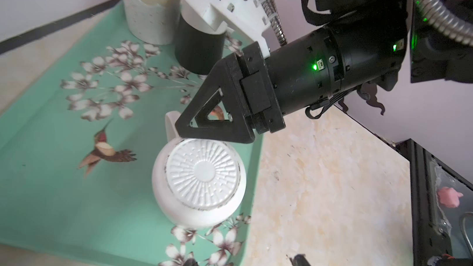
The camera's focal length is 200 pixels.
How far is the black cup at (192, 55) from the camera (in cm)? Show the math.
Physical size ~ 6.6 cm
Endpoints: (187, 69), (202, 32)
Size in the image = sqrt((202 - 187)**2 + (69 - 32)**2) = 40 px
Depth = focal length * physical size / size in the image = 200 * 6.6 / 40 = 33.0 cm
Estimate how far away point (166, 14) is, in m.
0.317
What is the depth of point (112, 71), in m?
0.301
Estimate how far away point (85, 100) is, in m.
0.268
